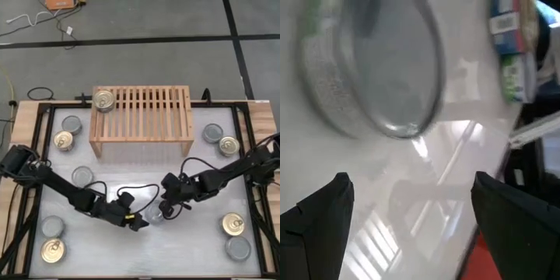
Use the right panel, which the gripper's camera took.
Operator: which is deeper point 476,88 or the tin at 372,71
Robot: point 476,88
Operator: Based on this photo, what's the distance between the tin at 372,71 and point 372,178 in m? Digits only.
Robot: 0.072
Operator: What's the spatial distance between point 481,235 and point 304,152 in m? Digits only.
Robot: 0.256
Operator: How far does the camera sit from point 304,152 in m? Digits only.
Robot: 0.113
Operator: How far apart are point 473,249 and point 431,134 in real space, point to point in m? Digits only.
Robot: 0.159
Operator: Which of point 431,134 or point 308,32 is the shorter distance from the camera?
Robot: point 308,32
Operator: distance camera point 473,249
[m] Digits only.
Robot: 0.293
